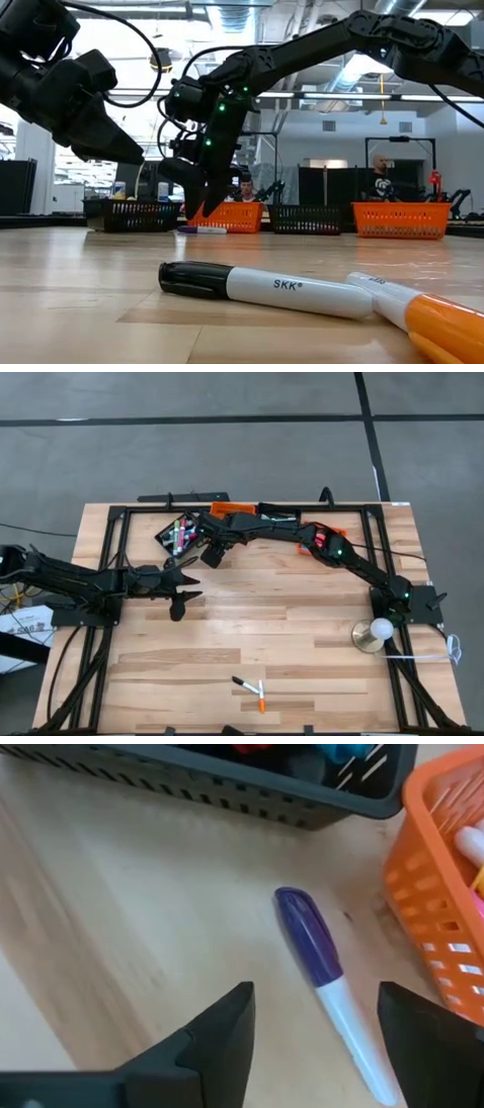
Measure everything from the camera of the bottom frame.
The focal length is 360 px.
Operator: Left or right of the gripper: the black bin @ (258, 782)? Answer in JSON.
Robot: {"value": "left"}
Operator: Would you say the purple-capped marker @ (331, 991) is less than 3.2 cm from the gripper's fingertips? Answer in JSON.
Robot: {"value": true}
